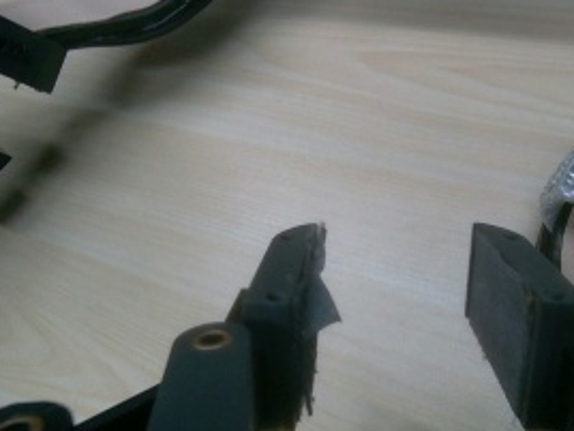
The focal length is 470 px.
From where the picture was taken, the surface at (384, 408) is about 6.5 in away.
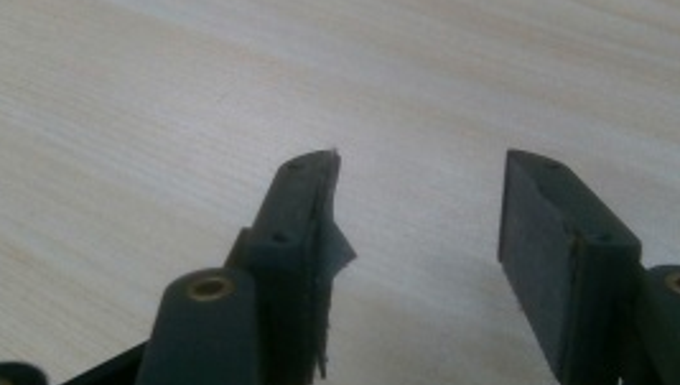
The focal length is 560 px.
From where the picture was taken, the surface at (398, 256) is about 5.5 in away.
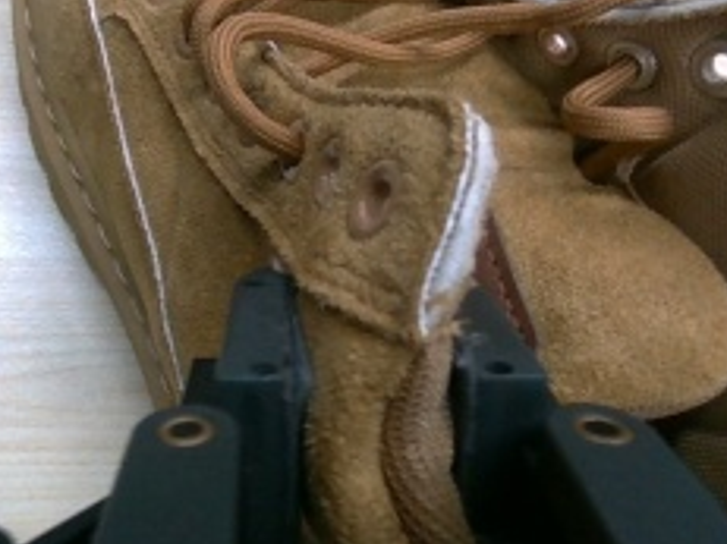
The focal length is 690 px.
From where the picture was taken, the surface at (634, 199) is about 5.8 in away.
